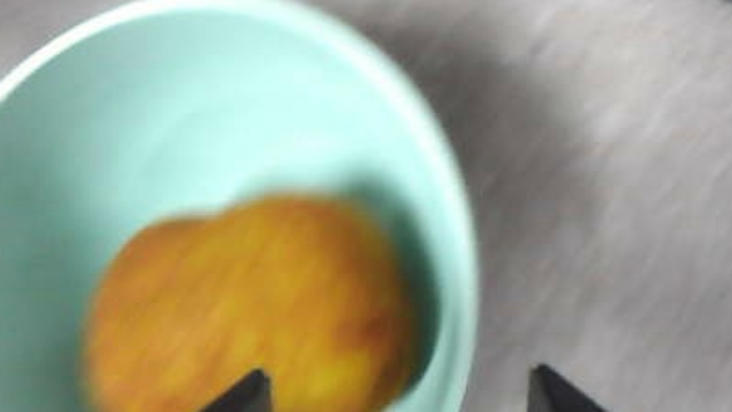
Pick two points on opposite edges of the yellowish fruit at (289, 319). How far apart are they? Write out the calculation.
Real span ≈ 7.3 cm
Opposite edges: (82, 373), (409, 288)
Apparent span = √((409 − 82)² + (373 − 288)²) = 338 px
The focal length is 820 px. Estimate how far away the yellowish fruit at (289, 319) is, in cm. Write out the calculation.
Depth = focal length × real span ÷ apparent span = 820 × 7.3 ÷ 338 = 17.7 cm
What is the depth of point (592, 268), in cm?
19.0
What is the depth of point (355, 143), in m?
0.194
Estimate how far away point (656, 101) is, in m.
0.194
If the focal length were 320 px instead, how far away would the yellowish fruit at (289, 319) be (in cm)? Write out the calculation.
Depth = focal length × real span ÷ apparent span = 320 × 7.3 ÷ 338 = 6.9 cm
